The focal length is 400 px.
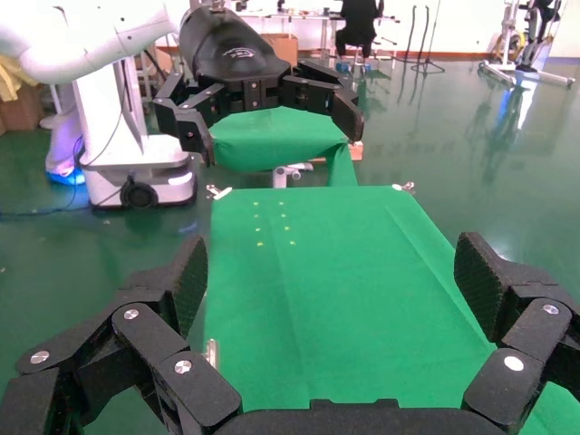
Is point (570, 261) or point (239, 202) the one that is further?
point (570, 261)

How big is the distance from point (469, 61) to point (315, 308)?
5.29 m

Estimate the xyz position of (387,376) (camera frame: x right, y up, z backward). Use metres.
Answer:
(0.155, -0.254, -0.619)

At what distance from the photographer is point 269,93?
12.22 inches

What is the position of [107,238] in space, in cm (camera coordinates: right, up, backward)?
(-82.4, -9.7, -181.7)

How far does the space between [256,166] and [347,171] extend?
35.1 centimetres

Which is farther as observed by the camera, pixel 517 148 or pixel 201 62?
pixel 517 148

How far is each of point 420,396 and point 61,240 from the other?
173.9cm

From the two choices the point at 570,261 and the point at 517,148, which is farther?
the point at 517,148

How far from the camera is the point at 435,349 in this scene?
0.66 m

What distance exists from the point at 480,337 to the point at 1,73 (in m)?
3.13

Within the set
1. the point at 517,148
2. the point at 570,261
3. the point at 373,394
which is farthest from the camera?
the point at 517,148

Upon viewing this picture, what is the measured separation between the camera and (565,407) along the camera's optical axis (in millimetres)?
566

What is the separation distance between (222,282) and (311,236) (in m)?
0.25

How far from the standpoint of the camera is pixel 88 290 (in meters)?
1.54

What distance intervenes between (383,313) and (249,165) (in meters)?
0.95

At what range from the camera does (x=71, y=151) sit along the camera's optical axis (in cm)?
221.1

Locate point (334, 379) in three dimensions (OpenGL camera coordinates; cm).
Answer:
(7.1, -25.6, -61.8)

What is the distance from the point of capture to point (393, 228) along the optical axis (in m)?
0.97

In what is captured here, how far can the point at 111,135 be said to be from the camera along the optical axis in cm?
192.5

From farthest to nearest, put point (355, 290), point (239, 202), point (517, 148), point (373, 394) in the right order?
point (517, 148) > point (239, 202) > point (355, 290) > point (373, 394)

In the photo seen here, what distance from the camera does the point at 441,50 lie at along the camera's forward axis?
4.85 meters

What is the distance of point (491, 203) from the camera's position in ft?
7.08
